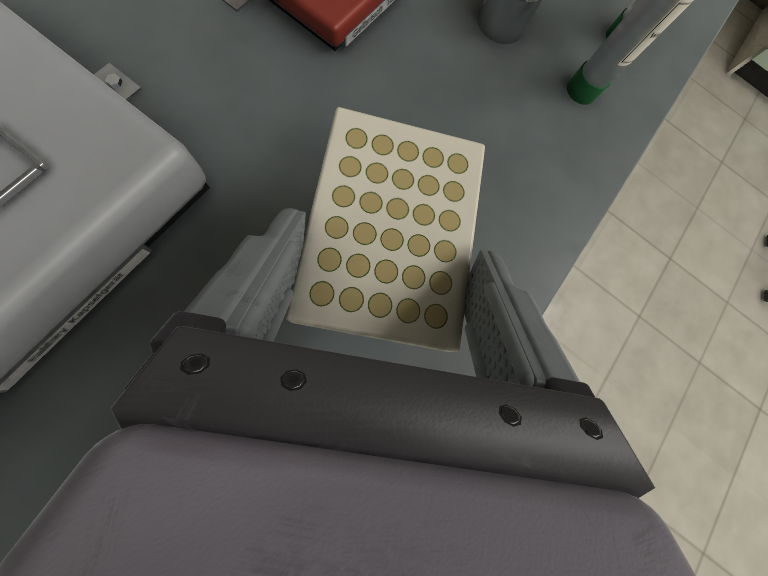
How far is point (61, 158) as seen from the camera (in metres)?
0.175

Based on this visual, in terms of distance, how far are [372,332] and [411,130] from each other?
0.104 meters

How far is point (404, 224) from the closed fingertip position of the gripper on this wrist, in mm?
17

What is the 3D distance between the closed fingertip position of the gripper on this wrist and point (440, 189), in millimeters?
44

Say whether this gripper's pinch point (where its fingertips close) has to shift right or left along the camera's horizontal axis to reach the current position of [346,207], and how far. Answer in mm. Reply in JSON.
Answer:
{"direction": "left", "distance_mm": 20}

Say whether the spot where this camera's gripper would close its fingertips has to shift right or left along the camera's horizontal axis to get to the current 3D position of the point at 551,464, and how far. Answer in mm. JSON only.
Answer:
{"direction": "right", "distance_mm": 28}

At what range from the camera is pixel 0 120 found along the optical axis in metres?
0.174

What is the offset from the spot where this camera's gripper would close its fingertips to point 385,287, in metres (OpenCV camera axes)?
(-0.001, 0.015, -0.006)

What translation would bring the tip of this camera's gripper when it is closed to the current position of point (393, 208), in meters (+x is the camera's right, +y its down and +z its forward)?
(0.002, -0.023, 0.002)

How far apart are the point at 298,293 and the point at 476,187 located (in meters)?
0.103

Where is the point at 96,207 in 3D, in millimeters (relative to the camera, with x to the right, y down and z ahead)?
(-155, -43, 173)

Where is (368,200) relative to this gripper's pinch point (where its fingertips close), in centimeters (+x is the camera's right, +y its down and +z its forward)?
(-1.0, -2.7, 0.1)

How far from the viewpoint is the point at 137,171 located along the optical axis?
17.9cm

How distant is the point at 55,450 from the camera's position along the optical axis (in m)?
0.191

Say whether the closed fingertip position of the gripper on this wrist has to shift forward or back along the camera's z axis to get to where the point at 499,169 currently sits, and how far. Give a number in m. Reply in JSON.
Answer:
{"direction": "forward", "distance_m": 0.115}

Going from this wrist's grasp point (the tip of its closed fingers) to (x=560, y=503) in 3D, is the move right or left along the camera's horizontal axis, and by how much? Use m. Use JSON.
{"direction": "right", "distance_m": 0.026}

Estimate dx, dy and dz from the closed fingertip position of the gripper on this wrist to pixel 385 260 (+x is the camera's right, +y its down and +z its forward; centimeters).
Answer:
(-0.1, 0.2, -0.3)

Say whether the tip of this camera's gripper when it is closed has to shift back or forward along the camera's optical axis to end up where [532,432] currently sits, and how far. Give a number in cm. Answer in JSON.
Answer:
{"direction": "back", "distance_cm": 9.0}

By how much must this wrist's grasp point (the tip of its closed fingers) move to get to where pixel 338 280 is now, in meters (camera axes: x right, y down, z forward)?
(-0.023, 0.012, -0.008)

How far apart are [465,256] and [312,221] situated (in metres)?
0.074
